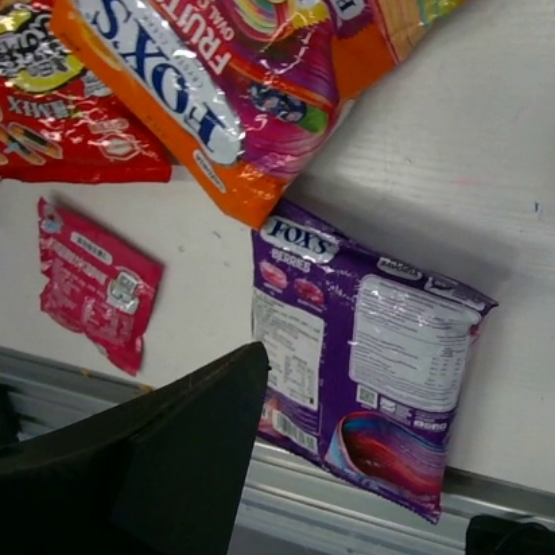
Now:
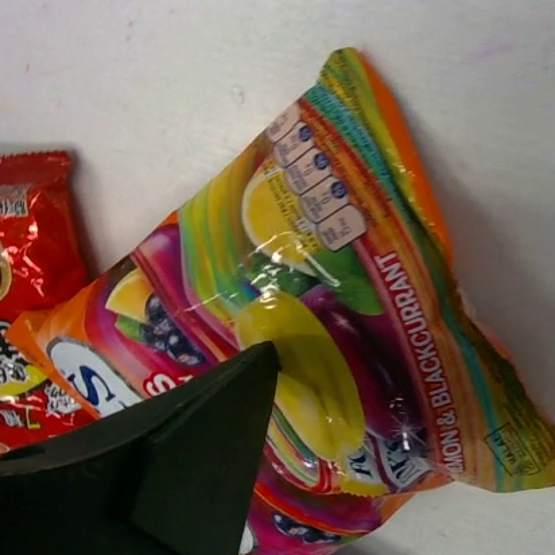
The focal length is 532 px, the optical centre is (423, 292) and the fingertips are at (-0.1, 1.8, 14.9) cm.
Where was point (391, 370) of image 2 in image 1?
out of view
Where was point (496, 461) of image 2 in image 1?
out of view
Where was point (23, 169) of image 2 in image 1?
out of view
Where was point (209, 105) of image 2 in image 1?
out of view
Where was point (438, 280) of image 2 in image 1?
out of view
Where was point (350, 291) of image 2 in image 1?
out of view
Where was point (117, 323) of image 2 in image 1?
out of view
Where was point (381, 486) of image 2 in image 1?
[322, 7]
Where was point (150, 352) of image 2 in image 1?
out of view
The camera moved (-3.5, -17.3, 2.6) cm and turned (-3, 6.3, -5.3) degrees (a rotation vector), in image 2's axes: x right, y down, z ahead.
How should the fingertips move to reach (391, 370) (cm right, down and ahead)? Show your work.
In image 1: out of view, so can't triangulate
Depth ≈ 14.1 cm
Right of the camera = (x − centre x) × depth ÷ focal length = (391 − 423) × 14.1 ÷ 532 = -0.8 cm
Down from the camera = (y − centre y) × depth ÷ focal length = (370 − 292) × 14.1 ÷ 532 = 2.1 cm
Offset = (right, down, depth) − fingertips = (-0.8, 2.1, 14.1) − (-0.1, 1.8, 14.9) = (-0.7, 0.3, -0.8) cm
Would the fingertips close on that exact spot? yes
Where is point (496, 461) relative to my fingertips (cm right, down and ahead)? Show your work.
In image 1: out of view, so can't triangulate
Depth ≈ 15.0 cm
Right of the camera = (x − centre x) × depth ÷ focal length = (496 − 423) × 15.0 ÷ 532 = 2.1 cm
Down from the camera = (y − centre y) × depth ÷ focal length = (461 − 292) × 15.0 ÷ 532 = 4.8 cm
Offset = (right, down, depth) − fingertips = (2.1, 4.8, 15.0) − (-0.1, 1.8, 14.9) = (2.2, 3.0, 0.1) cm
Would the fingertips close on that exact spot? no
